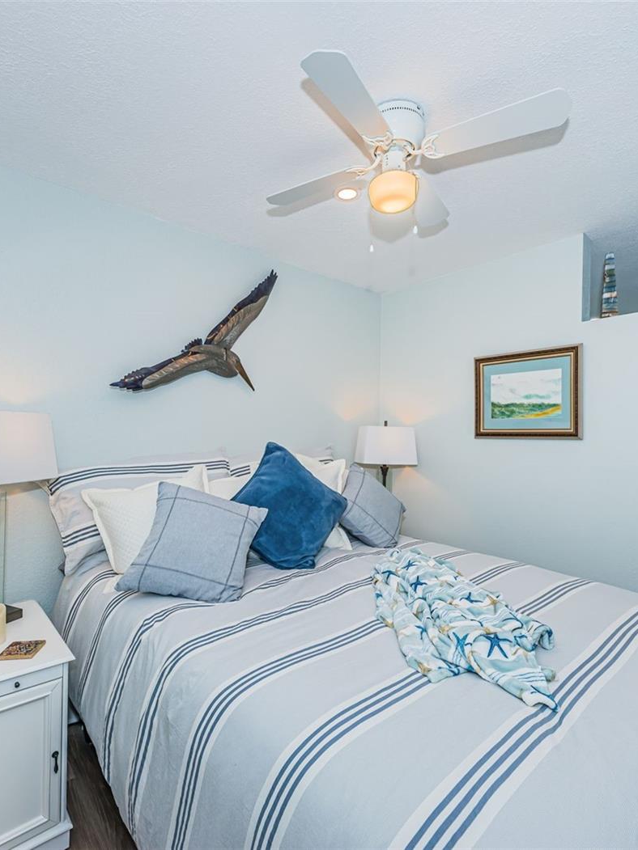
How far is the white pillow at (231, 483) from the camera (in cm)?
233.2
